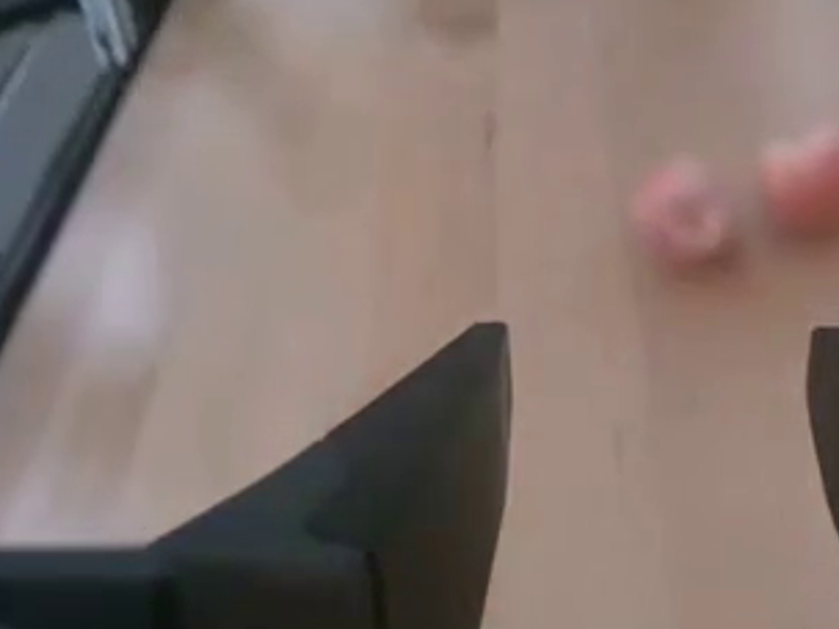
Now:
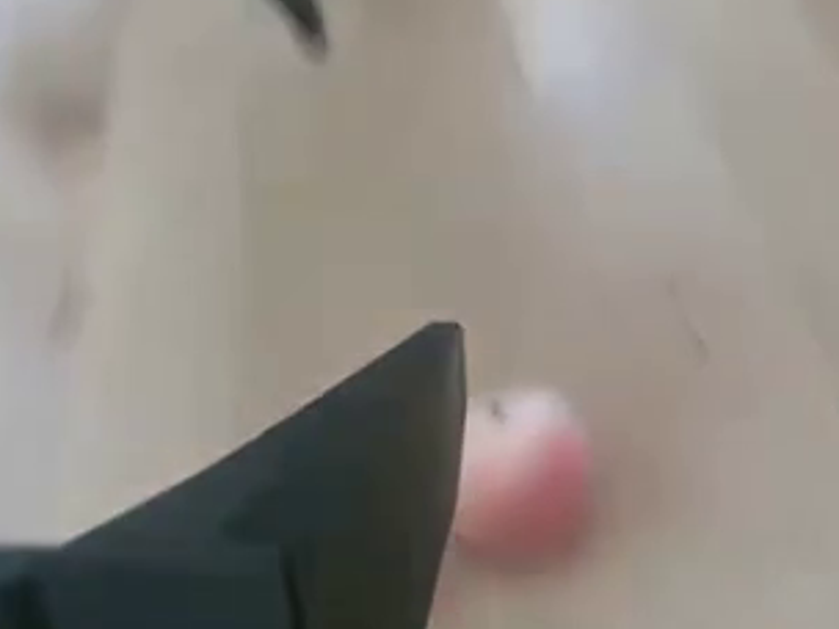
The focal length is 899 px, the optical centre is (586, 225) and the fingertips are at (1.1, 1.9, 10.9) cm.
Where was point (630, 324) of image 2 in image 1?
out of view
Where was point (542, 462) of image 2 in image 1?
[831, 161]
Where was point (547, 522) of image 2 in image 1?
[834, 205]
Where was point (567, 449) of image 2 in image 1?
out of view
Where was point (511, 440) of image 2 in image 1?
[809, 151]
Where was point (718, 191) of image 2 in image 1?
out of view
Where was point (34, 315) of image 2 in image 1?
[466, 140]
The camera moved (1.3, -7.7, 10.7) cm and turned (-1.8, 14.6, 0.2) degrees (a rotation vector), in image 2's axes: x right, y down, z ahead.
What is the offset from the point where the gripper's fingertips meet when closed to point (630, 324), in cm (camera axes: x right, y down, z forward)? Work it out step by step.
In image 1: out of view, so can't triangulate
Estimated depth ≈ 23.2 cm
Right of the camera = (x - centre x) · depth / focal length = (630 - 586) · 23.2 / 899 = 1.1 cm
Down from the camera = (y - centre y) · depth / focal length = (324 - 225) · 23.2 / 899 = 2.6 cm
From the fingertips = (right, down, depth) - fingertips = (1.1, 2.6, 23.2) - (1.1, 1.9, 10.9) = (0.0, 0.7, 12.3) cm
Between the fingers? no
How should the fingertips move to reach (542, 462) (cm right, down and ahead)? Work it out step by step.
In image 1: (831, 161)
Lens distortion: small
Without the rotation = (831, 161) rotated by (1.8, -14.6, -0.2) degrees = (596, 135)
Shift in y = 135 - 462 = -327 px
Pixels from centre = 135 - 225 = -90 px
Depth = (focal length · move down - pixels from centre · move ahead) / shift = (899 · (-7.7) - (-90) · 10.7) / (-327) = (-6922.3 - (-963)) / (-327) = -5959.3 / (-327) = 18.2 cm
Right of the camera = (x - centre x) · depth / focal length = (542 - 586) · 18.2 / 899 = -0.9 cm
Down from the camera = (y - centre y) · depth / focal length = (462 - 225) · 18.2 / 899 = 4.8 cm
From the fingertips = (right, down, depth) - fingertips = (-0.9, 4.8, 18.2) - (1.1, 1.9, 10.9) = (-2.0, 2.9, 7.3) cm
Between the fingers? no
